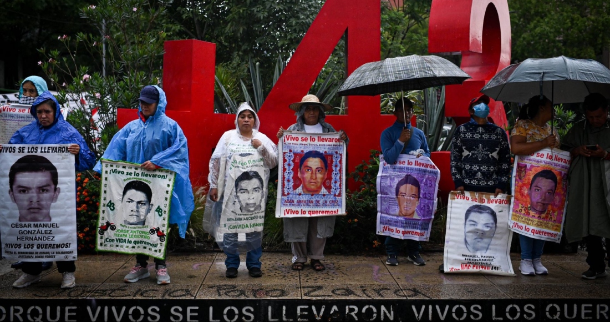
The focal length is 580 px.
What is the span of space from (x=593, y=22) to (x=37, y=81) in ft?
52.9

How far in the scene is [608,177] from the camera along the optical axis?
18.4ft

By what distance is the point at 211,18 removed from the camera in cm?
1303

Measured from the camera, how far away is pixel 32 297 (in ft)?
16.2

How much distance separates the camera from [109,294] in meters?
5.05

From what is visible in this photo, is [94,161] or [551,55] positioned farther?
[551,55]

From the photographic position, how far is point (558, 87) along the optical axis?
632 centimetres

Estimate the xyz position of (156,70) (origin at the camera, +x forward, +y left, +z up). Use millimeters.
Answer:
(11406, 2904, 1757)

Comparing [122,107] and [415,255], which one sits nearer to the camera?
[415,255]

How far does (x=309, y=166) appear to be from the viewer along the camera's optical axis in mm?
6168

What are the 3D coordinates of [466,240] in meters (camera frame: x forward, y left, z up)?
(5.88, -1.62, -0.79)

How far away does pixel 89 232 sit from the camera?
22.1ft

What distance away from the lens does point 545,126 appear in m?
5.88

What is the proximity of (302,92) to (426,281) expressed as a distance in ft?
10.3

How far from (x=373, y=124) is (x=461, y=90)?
4.09 feet

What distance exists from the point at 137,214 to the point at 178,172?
0.54 m

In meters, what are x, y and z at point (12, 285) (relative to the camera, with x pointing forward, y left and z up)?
(5.38, 2.69, -1.14)

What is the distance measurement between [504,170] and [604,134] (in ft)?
3.26

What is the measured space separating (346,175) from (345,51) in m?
1.71

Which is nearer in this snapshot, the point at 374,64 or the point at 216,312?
the point at 216,312

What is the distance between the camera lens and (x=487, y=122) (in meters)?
5.95

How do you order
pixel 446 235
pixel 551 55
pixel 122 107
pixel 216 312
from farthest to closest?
pixel 551 55 → pixel 122 107 → pixel 446 235 → pixel 216 312

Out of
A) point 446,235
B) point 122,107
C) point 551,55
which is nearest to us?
point 446,235
